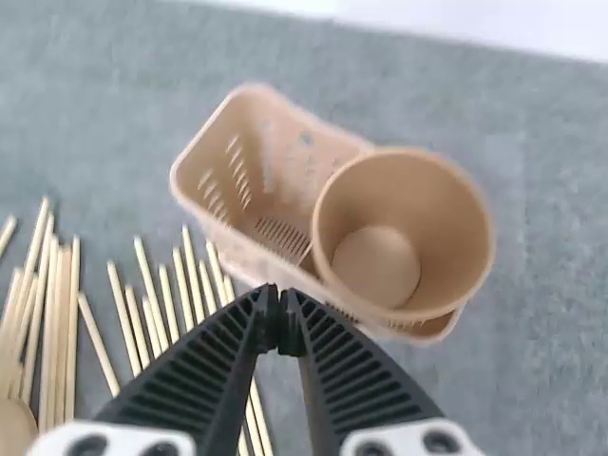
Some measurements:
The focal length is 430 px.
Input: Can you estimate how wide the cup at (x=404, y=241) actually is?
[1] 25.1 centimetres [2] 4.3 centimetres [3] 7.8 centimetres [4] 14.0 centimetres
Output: 3
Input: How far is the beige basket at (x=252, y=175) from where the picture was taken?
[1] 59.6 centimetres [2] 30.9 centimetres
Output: 2
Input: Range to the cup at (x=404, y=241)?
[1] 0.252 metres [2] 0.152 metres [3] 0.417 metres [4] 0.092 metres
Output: 1
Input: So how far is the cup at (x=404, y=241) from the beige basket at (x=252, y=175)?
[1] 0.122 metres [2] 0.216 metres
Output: 1
